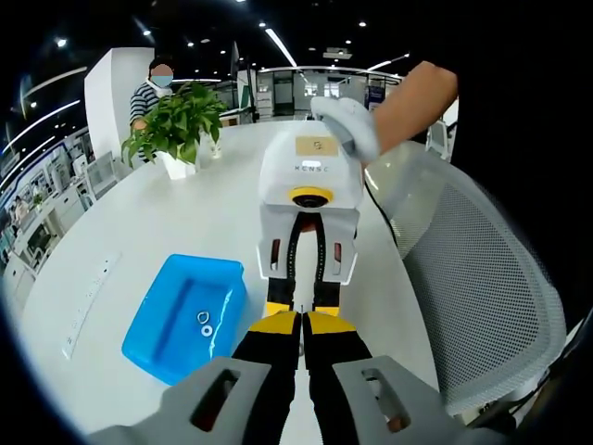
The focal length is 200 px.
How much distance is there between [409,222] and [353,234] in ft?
0.841

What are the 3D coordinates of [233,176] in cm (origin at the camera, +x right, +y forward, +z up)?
(-20.8, 57.7, 14.5)

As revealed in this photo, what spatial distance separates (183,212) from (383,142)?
445 millimetres

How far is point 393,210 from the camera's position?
40.1cm

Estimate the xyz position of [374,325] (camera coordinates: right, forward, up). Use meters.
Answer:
(0.091, 0.204, -0.126)

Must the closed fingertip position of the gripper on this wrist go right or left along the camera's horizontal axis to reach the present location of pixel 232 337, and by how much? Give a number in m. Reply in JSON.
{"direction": "left", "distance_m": 0.083}

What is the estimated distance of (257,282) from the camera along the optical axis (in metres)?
0.267

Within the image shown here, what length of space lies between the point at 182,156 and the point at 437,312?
724 mm

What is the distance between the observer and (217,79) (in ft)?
13.291

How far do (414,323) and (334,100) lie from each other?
0.261 meters

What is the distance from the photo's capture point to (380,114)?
20.4 centimetres

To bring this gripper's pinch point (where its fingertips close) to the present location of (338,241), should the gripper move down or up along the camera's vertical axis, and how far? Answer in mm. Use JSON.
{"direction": "up", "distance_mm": 43}

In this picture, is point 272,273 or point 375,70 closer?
point 272,273

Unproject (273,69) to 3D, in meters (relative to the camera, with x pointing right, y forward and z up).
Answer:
(-0.823, 4.656, 4.721)

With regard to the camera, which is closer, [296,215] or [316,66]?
[296,215]

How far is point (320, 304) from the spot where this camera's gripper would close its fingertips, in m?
0.041

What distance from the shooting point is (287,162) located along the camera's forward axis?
0.106 m

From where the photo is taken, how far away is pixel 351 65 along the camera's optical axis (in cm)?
427.2

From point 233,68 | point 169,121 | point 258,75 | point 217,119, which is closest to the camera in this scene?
point 169,121

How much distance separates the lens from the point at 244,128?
139.1cm

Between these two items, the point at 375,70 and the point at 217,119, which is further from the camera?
the point at 375,70

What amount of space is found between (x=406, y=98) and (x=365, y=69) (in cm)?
633.7

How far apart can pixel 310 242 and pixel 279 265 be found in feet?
0.563

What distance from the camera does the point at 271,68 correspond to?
4595 millimetres

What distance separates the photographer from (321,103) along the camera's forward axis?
4.46 inches

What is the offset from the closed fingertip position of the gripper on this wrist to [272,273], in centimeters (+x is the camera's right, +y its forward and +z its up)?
(-2.7, 4.7, 1.6)

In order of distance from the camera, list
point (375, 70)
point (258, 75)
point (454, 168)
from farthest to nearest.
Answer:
point (258, 75), point (375, 70), point (454, 168)
